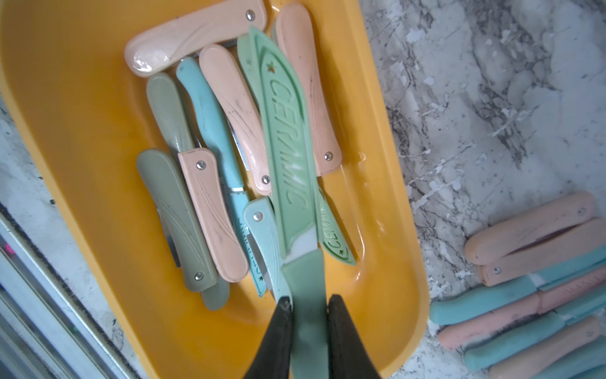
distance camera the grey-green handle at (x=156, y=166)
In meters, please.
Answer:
0.137 meters
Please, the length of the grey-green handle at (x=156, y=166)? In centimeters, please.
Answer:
9.5 centimeters
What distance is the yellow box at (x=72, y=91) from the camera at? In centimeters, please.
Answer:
11.6 centimeters
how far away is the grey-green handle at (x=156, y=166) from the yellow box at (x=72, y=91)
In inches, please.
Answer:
2.1 inches
